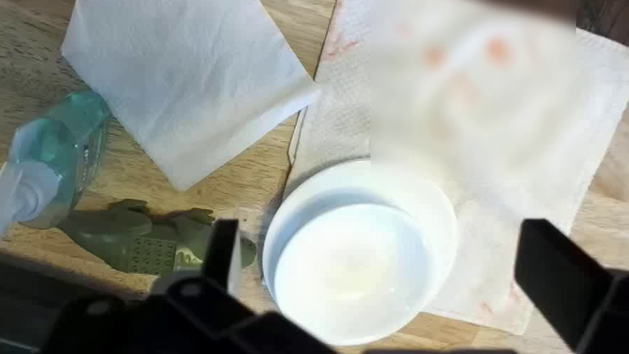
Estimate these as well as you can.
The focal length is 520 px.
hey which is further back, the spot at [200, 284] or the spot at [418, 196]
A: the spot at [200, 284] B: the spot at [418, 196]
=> B
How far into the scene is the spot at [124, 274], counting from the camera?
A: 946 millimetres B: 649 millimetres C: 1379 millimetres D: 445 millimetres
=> D
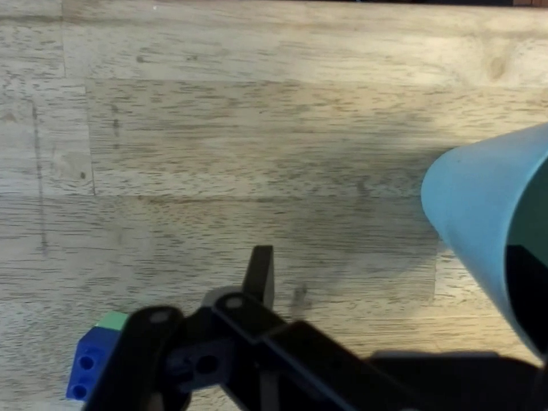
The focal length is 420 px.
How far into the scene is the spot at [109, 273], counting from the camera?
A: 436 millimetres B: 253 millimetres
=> B
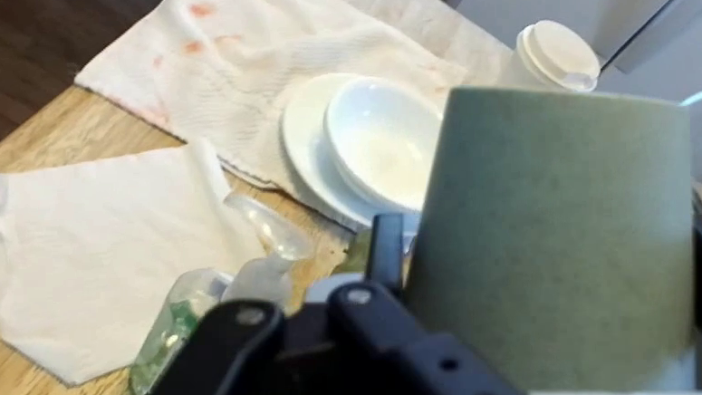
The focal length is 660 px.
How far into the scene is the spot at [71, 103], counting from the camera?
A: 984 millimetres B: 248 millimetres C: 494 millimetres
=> C
